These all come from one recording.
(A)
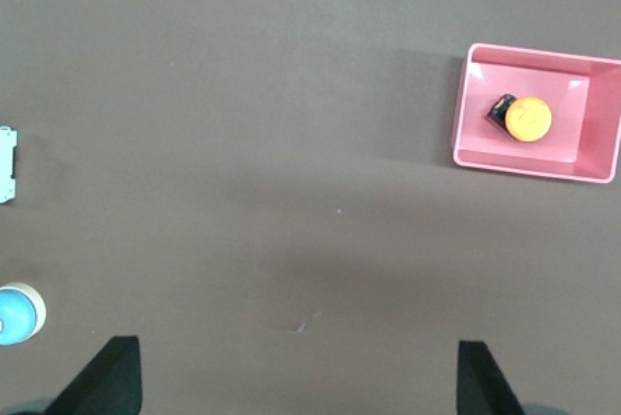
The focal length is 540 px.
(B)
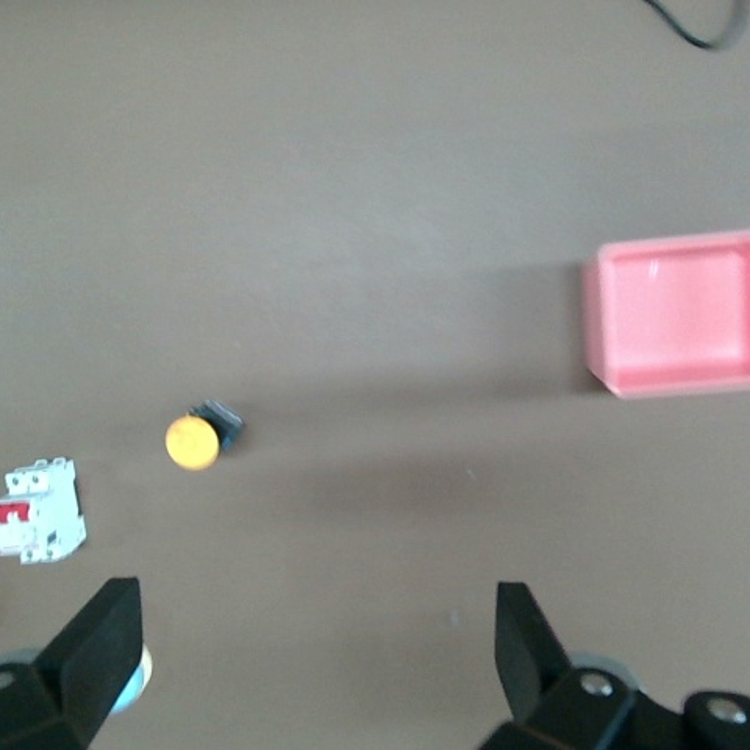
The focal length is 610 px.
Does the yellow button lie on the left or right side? left
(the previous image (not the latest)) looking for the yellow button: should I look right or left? right
